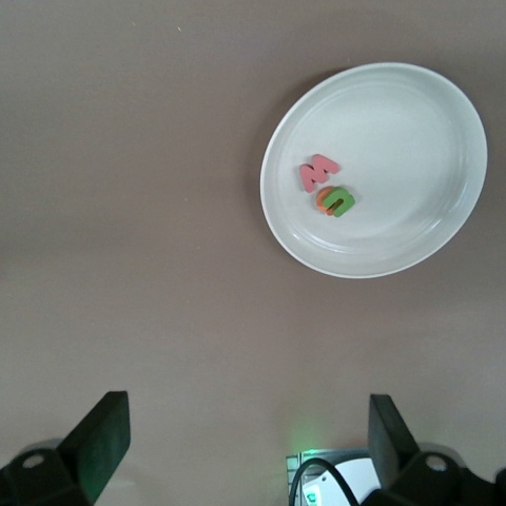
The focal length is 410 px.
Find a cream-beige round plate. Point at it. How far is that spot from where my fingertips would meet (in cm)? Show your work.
Where the fingertips would meet: pixel (253, 403), depth: about 16.4 cm
Cream-beige round plate: pixel (435, 227), depth: about 39.4 cm
Forward = object depth - fingertip depth = 39.4 - 16.4 = 23.0 cm
Right of the fingertips: about 16.2 cm
Down from the fingertips: about -8.6 cm
Distance = sqrt(forward^2 + right^2 + down^2) = sqrt(23.0^2 + 16.2^2 + (-8.6)^2) = 29.4 cm
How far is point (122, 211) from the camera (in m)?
0.386
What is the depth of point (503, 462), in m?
0.650
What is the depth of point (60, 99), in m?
0.330
